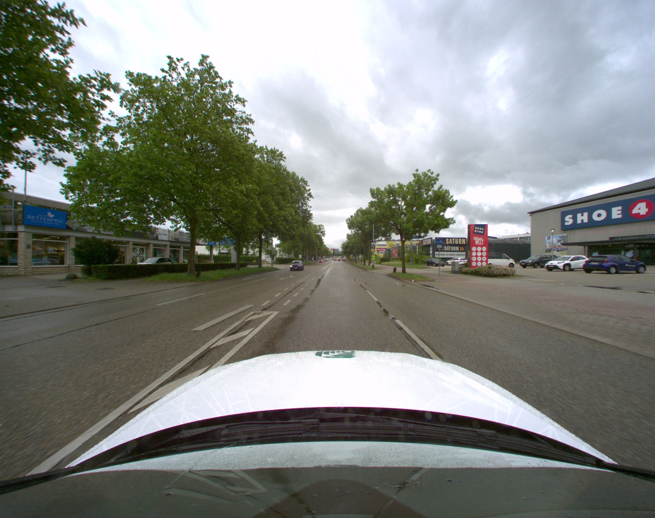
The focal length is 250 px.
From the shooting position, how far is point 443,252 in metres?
56.4

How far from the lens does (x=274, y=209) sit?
24010 millimetres

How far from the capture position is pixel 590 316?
5.93 metres

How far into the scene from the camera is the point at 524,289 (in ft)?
35.8

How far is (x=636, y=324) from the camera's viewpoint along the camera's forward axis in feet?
16.9

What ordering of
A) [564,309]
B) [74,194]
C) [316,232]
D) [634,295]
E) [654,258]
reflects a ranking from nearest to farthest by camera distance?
1. [564,309]
2. [634,295]
3. [74,194]
4. [654,258]
5. [316,232]

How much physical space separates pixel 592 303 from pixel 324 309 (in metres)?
8.10

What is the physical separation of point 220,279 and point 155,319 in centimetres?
1416

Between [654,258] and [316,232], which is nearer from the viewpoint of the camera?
[654,258]

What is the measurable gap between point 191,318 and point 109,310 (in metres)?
3.75

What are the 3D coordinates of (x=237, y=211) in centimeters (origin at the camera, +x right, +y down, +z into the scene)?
(-699, -336, 1815)

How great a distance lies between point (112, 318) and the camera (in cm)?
676

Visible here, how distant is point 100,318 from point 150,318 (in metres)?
1.43

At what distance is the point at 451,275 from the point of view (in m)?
20.3

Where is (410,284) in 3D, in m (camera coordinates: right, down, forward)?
(4.64, 1.60, 14.50)

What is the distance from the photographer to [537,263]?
30893 millimetres

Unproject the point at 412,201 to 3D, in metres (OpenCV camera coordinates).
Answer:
(6.03, -4.15, 18.36)

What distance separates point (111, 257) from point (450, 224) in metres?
26.2

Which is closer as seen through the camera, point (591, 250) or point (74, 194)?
point (74, 194)

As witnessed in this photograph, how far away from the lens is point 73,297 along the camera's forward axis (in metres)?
10.5

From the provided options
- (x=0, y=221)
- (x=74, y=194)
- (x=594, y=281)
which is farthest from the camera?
(x=0, y=221)

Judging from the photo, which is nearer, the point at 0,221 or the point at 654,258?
the point at 0,221

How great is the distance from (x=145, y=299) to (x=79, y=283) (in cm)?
877
